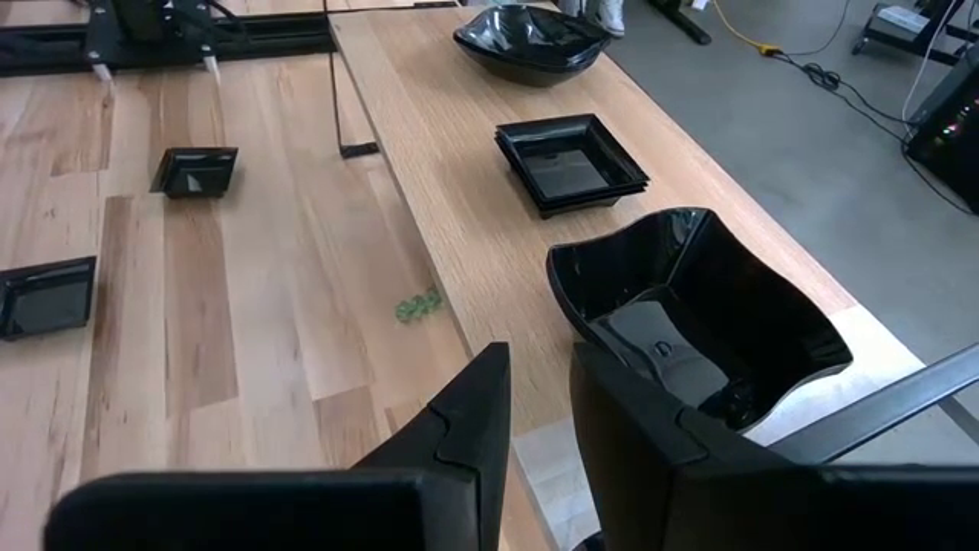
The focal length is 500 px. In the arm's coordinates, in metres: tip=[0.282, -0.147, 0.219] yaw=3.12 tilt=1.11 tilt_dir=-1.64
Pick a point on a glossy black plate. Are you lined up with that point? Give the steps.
Glossy black plate: at (670, 297)
Where the gripper would land, going straight down: below the image
Offset right in the image ~ 0.073 m
Offset up in the image ~ 0.084 m
Image right, in the arm's axes = (cos(yaw), sin(yaw)) = (cos(3.12), sin(3.12)) = (-1.000, 0.022)
Image up, in the arm's axes = (-sin(yaw), cos(yaw)) = (-0.022, -1.000)
Move = offset right * image right + offset up * image up = 0.073 * (-1.000, 0.022) + 0.084 * (-0.022, -1.000) = (-0.075, -0.082) m
Goal = tip + move = (0.282, -0.147) + (-0.075, -0.082) = (0.207, -0.229) m
Distance to move = sqrt((-0.075)**2 + (-0.082)**2) = 0.111 m
Lined up (within 0.02 m)? 0.111 >= 0.02, so no
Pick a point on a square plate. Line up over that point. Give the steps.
Square plate: at (46, 290)
Where the gripper would land, going straight down: below the image
Offset right in the image ~ -0.314 m
Offset up in the image ~ 0.166 m
Image right, in the arm's axes = (cos(yaw), sin(yaw)) = (cos(3.12), sin(3.12)) = (-1.000, 0.022)
Image up, in the arm's axes = (-sin(yaw), cos(yaw)) = (-0.022, -1.000)
Move = offset right * image right + offset up * image up = -0.314 * (-1.000, 0.022) + 0.166 * (-0.022, -1.000) = (0.310, -0.173) m
Goal = tip + move = (0.282, -0.147) + (0.310, -0.173) = (0.592, -0.320) m
Distance to move = sqrt(0.310**2 + (-0.173)**2) = 0.355 m
Lined up before the move (within 0.02 m)? 0.355 >= 0.02, so no
